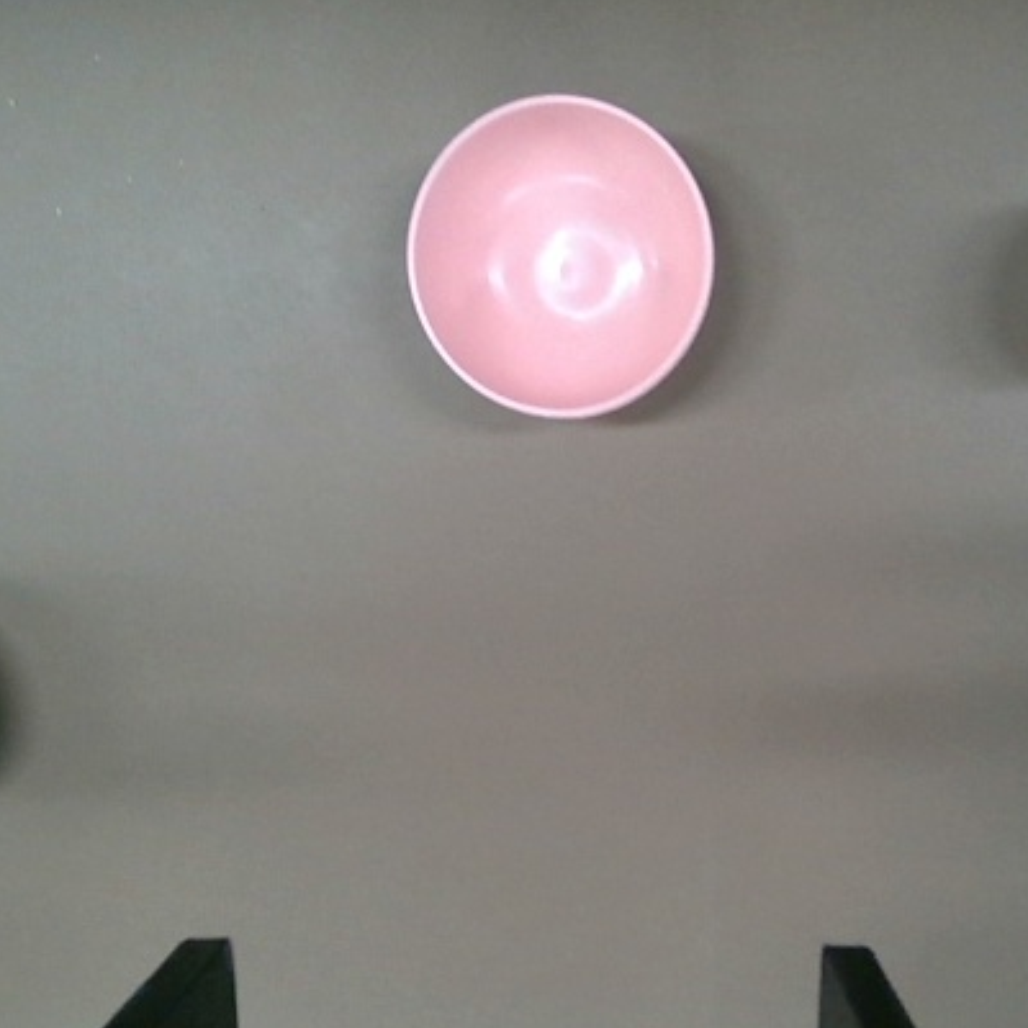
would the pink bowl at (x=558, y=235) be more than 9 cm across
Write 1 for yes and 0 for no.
1
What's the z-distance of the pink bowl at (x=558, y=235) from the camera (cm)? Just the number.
47.3
